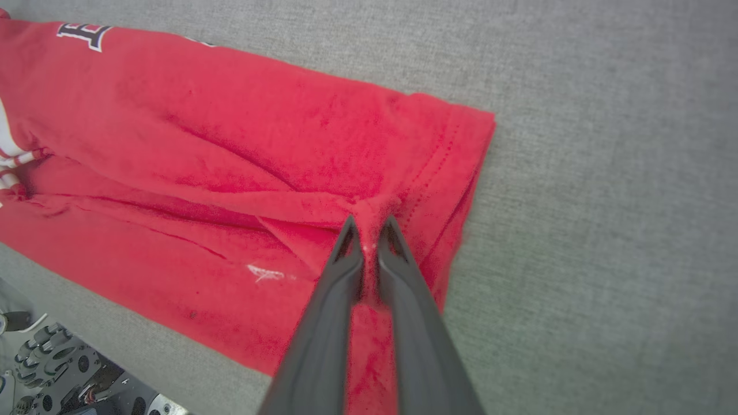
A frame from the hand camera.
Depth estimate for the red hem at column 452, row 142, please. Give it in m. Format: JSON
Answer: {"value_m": 0.113}
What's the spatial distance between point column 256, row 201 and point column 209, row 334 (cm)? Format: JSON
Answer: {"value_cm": 7.4}
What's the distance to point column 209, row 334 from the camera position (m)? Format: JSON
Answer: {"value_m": 0.140}
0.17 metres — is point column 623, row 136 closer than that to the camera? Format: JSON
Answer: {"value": true}
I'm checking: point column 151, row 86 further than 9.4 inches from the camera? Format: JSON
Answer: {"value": false}
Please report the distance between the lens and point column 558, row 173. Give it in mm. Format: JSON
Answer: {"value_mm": 115}
